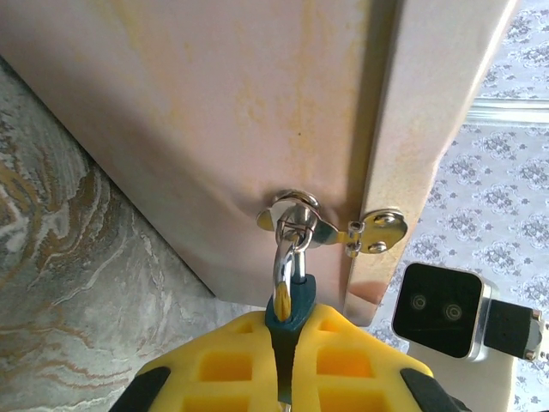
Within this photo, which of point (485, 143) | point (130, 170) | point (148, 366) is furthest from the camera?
point (485, 143)

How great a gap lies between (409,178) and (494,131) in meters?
0.780

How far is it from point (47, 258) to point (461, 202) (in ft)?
2.378

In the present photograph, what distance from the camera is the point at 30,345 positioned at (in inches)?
3.13

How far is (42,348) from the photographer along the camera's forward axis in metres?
0.083

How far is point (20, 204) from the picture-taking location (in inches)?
2.89

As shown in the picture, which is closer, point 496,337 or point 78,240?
point 78,240

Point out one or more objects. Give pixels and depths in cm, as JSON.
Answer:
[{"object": "padlock", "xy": [287, 310], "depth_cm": 8.1}, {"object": "shackle", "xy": [283, 258], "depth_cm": 8.1}]

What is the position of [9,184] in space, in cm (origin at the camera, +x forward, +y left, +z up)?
(7.1, 5.7, 0.5)

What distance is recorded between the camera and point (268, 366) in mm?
64

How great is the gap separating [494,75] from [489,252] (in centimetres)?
33.2

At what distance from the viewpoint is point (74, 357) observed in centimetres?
9.3

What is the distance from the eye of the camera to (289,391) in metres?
0.080

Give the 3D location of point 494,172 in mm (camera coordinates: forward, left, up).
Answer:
(675, -437, 68)

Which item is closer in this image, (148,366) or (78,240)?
(148,366)

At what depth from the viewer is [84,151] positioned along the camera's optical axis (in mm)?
90

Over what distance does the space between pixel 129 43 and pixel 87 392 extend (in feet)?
0.329

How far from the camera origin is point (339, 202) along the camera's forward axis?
0.258 ft
